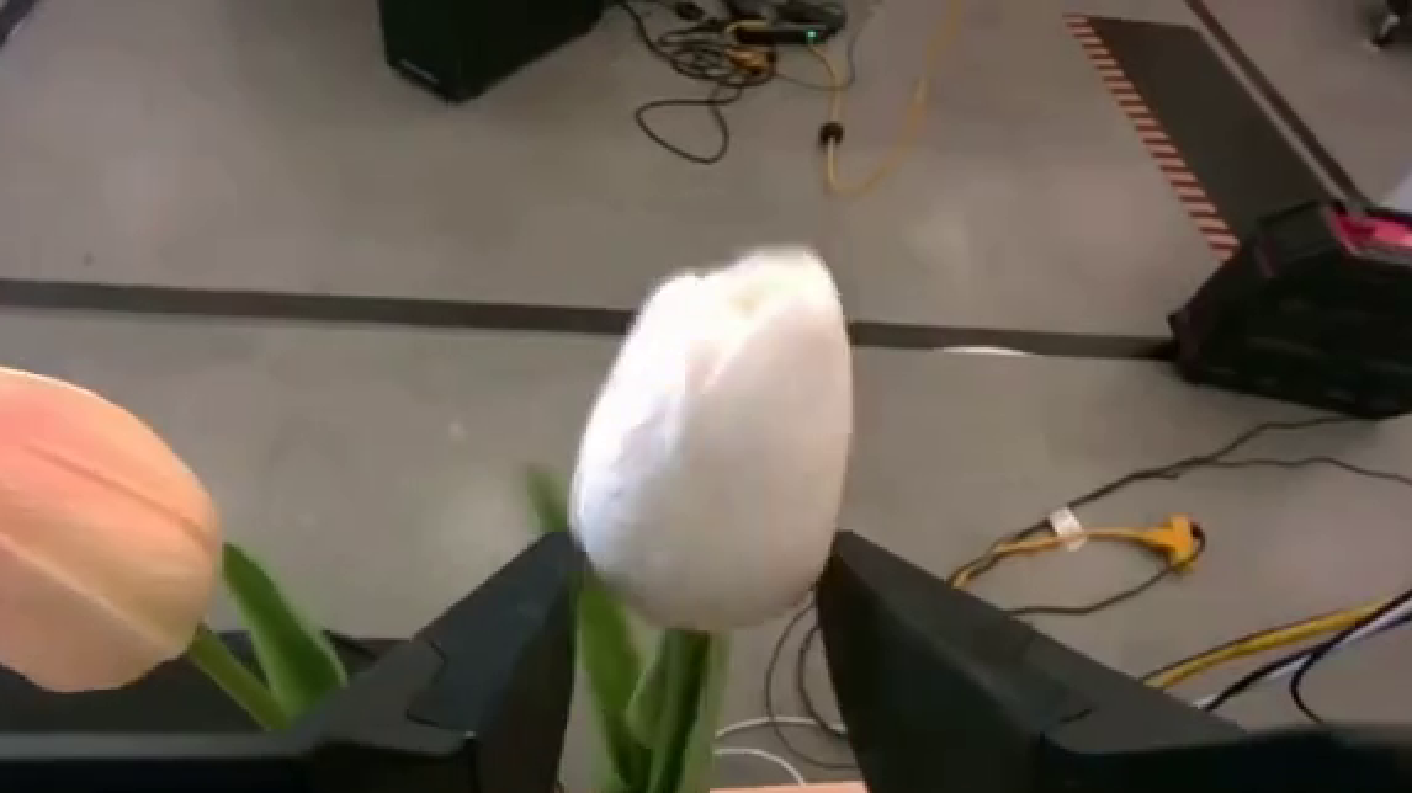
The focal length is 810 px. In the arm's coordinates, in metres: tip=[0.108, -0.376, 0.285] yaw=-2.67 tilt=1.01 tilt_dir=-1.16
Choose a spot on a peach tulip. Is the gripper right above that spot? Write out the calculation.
Peach tulip: at (30, 518)
Spot straight below the gripper: (719, 571)
Offset right in the image ≈ -0.085 m
Offset up in the image ≈ -0.003 m
Image right, in the arm's axes = (cos(yaw), sin(yaw)) = (cos(-2.67), sin(-2.67)) = (-0.891, -0.454)
Image up, in the arm's axes = (-sin(yaw), cos(yaw)) = (0.454, -0.891)
Move = offset right * image right + offset up * image up = -0.085 * (-0.891, -0.454) + (-0.003) * (0.454, -0.891) = (0.074, 0.041) m
Goal = tip + move = (0.108, -0.376) + (0.074, 0.041) = (0.182, -0.335) m
Distance to move = sqrt(0.074^2 + 0.041^2) = 0.085 m
Lined up (within 0.02 m)? 0.085 >= 0.02, so no
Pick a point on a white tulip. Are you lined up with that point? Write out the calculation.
White tulip: at (720, 456)
Spot straight below the gripper: (719, 571)
Offset right in the image ≈ -0.004 m
Offset up in the image ≈ 0.002 m
Image right, in the arm's axes = (cos(yaw), sin(yaw)) = (cos(-2.67), sin(-2.67)) = (-0.891, -0.454)
Image up, in the arm's axes = (-sin(yaw), cos(yaw)) = (0.454, -0.891)
Move = offset right * image right + offset up * image up = -0.004 * (-0.891, -0.454) + 0.002 * (0.454, -0.891) = (0.004, 0.000) m
Goal = tip + move = (0.108, -0.376) + (0.004, 0.000) = (0.112, -0.376) m
Distance to move = sqrt(0.004^2 + 0.000^2) = 0.004 m
Lined up (within 0.02 m)? 0.004 < 0.02, so yes
